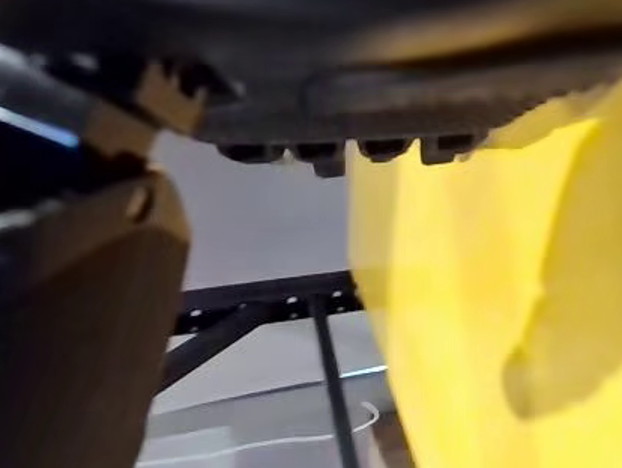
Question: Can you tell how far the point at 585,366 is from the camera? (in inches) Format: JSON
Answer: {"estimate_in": 5.7}

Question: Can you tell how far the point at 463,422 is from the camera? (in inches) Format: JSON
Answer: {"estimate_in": 9.5}

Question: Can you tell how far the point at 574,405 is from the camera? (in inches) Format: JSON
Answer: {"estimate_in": 6.0}

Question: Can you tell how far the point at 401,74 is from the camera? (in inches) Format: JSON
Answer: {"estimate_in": 2.2}

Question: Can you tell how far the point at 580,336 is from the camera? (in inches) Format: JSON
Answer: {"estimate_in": 5.7}

